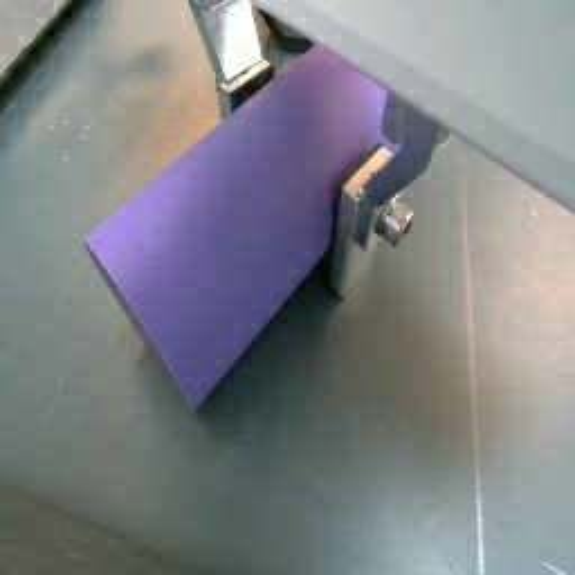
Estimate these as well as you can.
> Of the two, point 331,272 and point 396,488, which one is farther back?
point 331,272
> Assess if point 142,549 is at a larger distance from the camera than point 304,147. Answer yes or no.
no
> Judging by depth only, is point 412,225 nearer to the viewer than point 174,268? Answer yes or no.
no
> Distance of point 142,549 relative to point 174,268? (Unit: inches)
~2.5 inches
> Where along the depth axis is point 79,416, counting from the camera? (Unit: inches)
~4.7 inches
